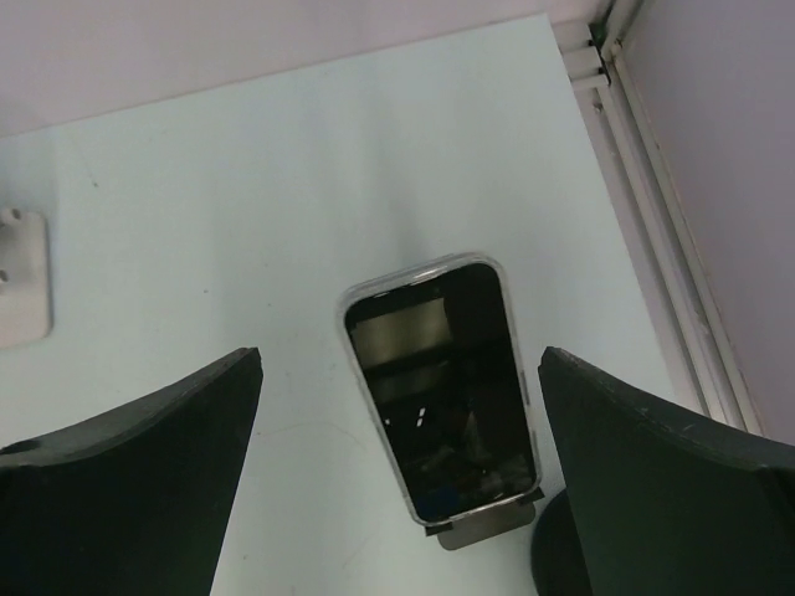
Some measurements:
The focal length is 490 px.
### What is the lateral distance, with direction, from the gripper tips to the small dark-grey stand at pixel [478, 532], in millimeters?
right 53 mm

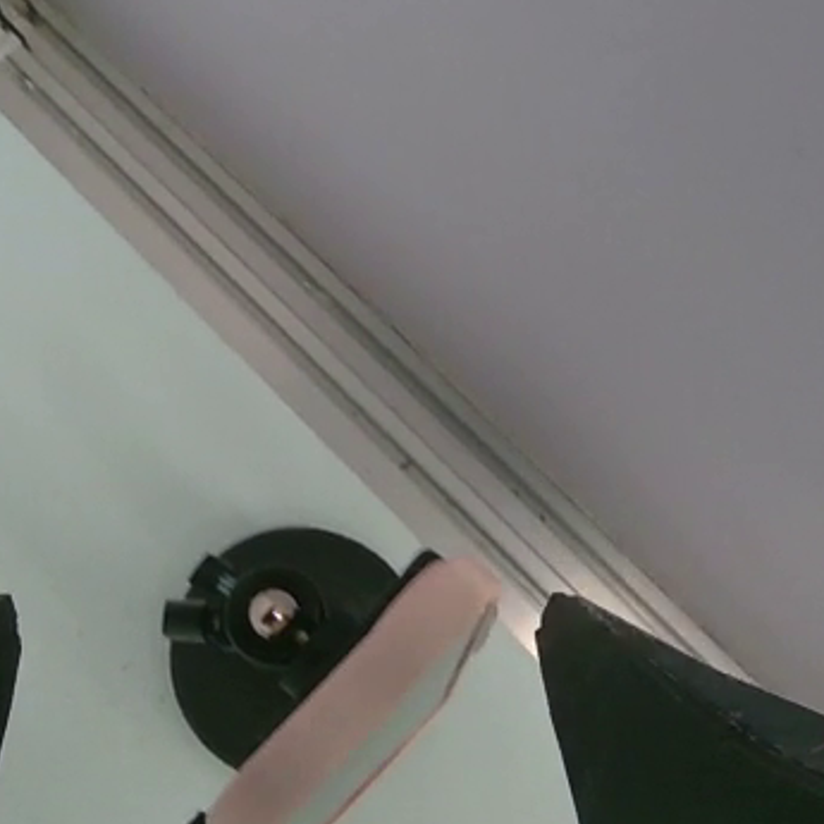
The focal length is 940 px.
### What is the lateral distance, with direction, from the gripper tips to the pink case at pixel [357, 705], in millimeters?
right 15 mm

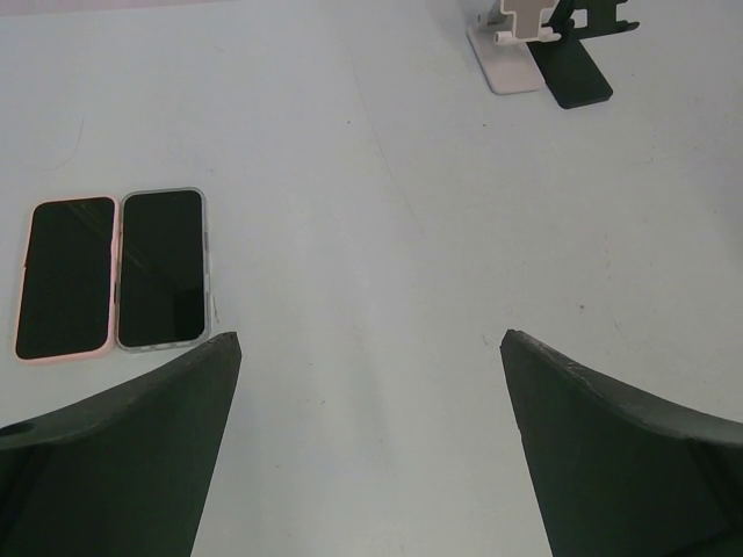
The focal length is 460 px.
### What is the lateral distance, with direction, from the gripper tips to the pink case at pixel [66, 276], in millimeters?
left 259 mm

